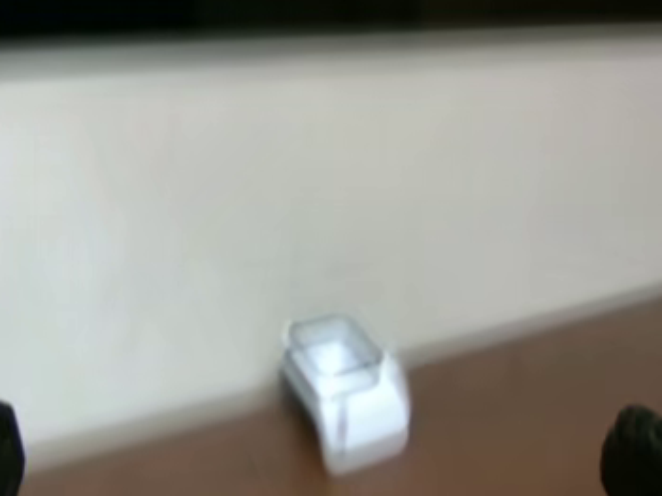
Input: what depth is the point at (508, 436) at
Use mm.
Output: 567 millimeters
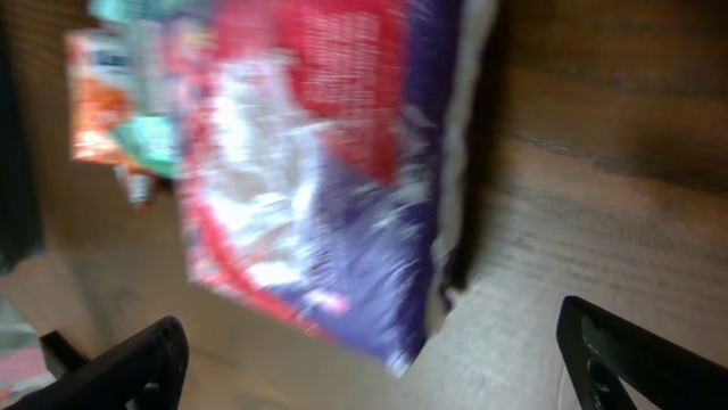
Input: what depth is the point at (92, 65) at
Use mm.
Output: 191 millimeters
